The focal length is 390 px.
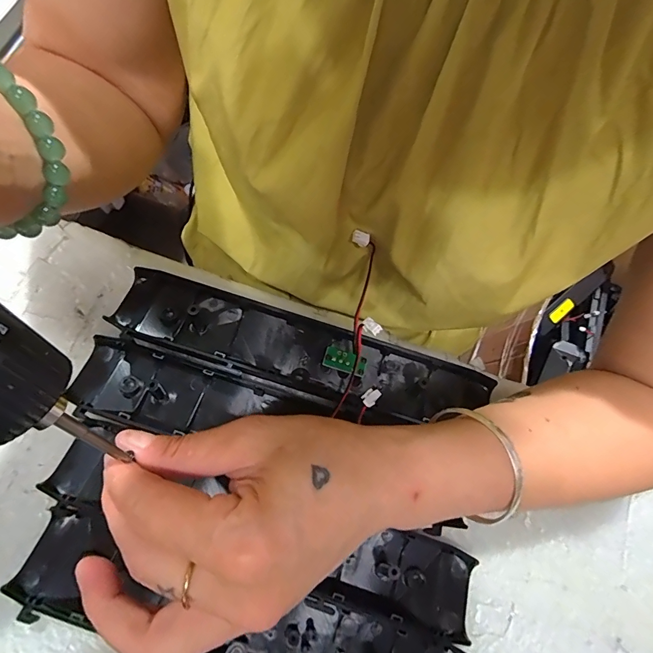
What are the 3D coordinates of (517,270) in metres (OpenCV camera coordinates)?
(0.100, -0.029, 0.202)

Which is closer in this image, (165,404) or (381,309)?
(165,404)

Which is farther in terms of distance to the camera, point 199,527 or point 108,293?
point 108,293

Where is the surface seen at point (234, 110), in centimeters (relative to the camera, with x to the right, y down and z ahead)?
(-4.0, -9.3, 16.6)

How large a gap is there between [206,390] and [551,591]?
0.275 metres

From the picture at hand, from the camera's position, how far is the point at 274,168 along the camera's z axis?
17.9cm

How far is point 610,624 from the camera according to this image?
0.863 feet

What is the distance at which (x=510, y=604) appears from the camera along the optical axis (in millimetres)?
259

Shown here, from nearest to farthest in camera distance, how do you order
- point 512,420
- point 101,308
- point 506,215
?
point 506,215
point 512,420
point 101,308

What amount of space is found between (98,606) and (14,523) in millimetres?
157

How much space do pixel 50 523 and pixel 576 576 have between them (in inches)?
13.88

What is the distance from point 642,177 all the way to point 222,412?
0.854 feet

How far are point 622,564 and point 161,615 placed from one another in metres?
0.312

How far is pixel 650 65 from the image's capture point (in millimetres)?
126

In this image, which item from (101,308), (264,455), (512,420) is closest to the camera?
(264,455)

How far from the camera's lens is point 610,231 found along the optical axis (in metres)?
0.184

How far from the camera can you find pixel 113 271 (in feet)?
0.961

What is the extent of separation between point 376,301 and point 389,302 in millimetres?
13

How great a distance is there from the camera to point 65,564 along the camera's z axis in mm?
236

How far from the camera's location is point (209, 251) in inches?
15.86

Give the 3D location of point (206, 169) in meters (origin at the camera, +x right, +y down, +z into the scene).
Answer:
(-0.091, -0.119, 0.292)

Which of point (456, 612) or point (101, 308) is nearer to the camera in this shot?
point (456, 612)

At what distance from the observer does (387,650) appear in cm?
23.8
